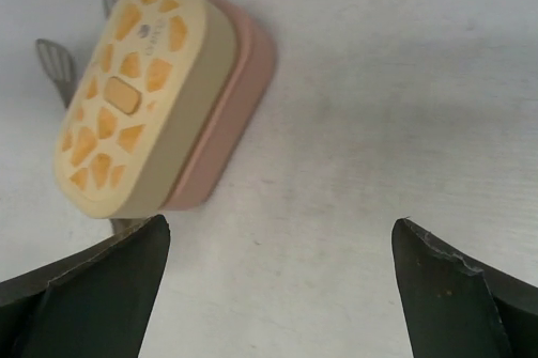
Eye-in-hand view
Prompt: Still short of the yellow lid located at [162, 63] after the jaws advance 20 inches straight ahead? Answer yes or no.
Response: no

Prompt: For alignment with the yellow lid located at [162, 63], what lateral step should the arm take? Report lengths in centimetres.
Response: 9.1 centimetres left

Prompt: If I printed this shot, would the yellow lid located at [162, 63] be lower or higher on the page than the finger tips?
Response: higher

